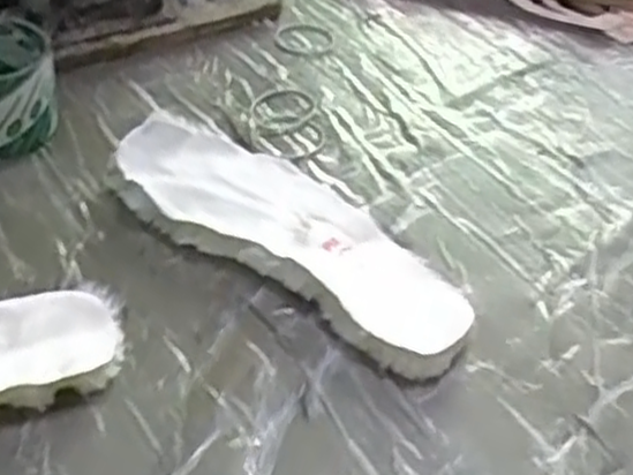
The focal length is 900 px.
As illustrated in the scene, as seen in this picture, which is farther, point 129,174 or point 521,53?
point 521,53

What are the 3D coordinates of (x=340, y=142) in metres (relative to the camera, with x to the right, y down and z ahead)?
(0.017, -0.067, 0.637)

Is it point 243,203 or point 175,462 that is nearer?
point 175,462

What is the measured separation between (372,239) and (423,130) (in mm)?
148

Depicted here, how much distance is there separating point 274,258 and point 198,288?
0.049 m

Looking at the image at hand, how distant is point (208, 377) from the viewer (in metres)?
0.466

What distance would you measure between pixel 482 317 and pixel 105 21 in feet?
1.247

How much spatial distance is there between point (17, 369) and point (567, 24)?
55.2cm

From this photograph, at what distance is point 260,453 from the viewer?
0.432 meters

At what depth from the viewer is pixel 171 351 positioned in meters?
0.480

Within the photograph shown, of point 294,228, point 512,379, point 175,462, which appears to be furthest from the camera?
point 294,228

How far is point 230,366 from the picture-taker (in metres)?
0.470

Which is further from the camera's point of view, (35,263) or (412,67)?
(412,67)

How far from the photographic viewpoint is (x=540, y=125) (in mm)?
677

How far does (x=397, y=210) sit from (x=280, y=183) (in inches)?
3.09

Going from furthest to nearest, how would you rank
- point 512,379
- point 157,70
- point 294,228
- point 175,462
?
point 157,70 → point 294,228 → point 512,379 → point 175,462

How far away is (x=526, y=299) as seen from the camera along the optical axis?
538 millimetres

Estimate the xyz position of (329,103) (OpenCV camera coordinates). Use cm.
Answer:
(0.9, -10.0, 67.1)

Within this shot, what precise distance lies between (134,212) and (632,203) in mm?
330

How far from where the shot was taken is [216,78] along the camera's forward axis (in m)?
0.684

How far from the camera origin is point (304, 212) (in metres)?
0.548

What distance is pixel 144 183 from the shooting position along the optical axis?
55.3 cm

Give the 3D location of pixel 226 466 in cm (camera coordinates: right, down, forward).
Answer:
(-4.2, 10.8, 42.4)
